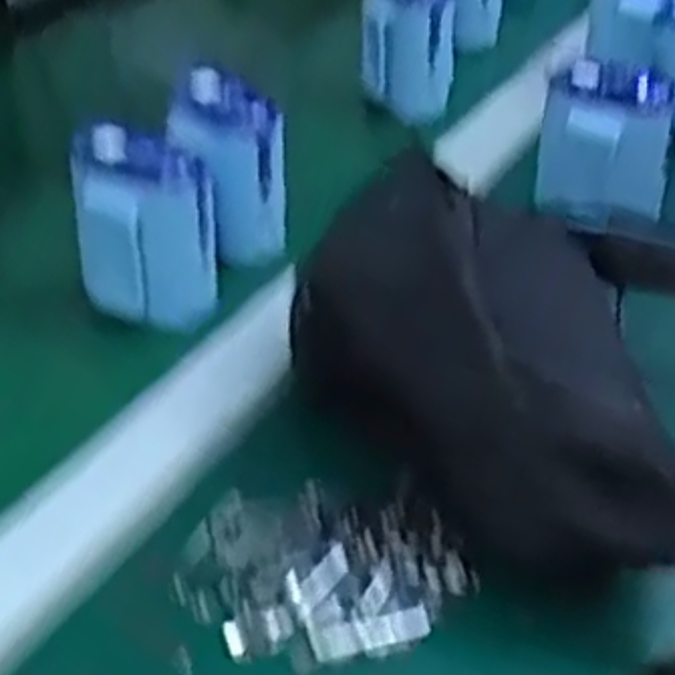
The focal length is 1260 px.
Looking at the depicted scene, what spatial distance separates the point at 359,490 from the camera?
0.506 metres

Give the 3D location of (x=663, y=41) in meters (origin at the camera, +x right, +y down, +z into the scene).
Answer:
(0.206, -0.185, 0.807)

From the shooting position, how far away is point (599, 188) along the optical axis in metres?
0.681

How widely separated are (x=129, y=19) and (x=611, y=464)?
847mm

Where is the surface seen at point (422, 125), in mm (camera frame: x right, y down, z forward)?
(57, -140, 856)

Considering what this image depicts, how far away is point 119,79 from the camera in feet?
3.613

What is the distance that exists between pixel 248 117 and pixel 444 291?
7.63 inches

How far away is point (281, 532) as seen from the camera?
481 mm

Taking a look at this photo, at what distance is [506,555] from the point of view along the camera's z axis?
46.4 centimetres

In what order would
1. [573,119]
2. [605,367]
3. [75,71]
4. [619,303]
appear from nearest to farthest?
[605,367] → [619,303] → [573,119] → [75,71]

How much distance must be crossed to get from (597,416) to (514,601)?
7.8 cm

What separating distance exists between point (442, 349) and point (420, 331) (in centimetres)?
1.6

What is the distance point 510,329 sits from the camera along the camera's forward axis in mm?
498

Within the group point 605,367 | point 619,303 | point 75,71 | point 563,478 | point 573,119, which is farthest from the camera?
point 75,71

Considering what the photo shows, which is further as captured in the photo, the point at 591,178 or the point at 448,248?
the point at 591,178

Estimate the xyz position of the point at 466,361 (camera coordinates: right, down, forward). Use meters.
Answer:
(0.048, 0.009, 0.463)

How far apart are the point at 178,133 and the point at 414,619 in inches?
11.97

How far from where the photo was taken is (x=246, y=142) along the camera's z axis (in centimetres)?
64.9

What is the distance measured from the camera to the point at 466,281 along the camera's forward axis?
1.651 feet

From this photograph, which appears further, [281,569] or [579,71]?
[579,71]

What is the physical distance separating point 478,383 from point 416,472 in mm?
51

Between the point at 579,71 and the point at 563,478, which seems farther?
the point at 579,71

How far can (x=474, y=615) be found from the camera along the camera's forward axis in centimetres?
46.0
